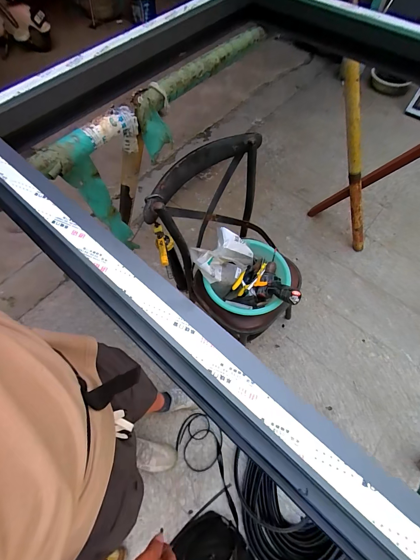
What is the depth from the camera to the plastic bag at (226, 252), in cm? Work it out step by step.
Opposite edges: (202, 275), (245, 243)
Real span parallel to the image plane: about 19.5 cm
Span in the image = sqrt((245 - 202)^2 + (275 - 243)^2) = 54 px
Focal length: about 280 px
Depth = focal length * real span / span in the image = 280 * 19.5 / 54 = 101.1 cm
